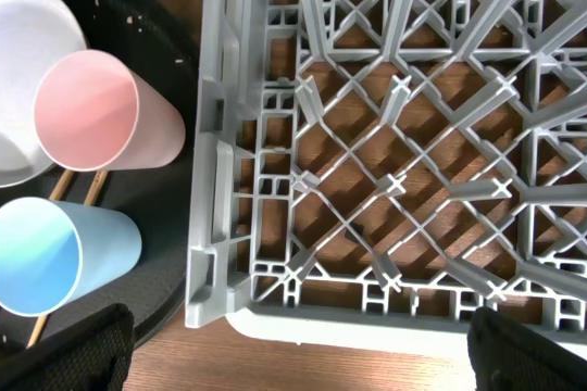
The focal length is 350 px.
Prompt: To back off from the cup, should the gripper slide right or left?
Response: right

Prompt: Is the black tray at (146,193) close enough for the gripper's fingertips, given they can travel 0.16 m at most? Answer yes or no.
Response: No

